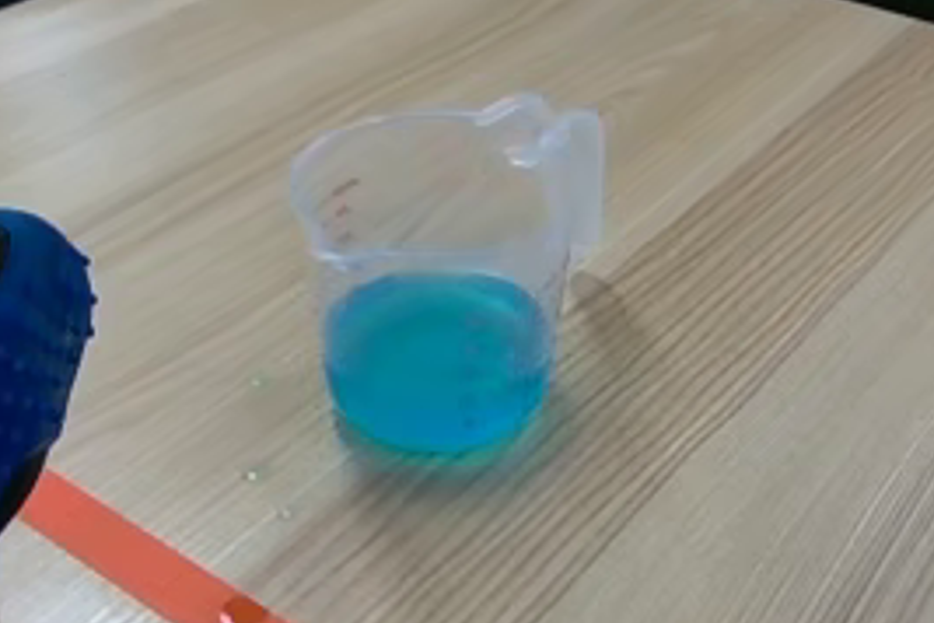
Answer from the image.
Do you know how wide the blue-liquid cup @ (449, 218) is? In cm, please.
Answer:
7.9 cm
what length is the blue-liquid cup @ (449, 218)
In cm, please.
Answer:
11.1 cm
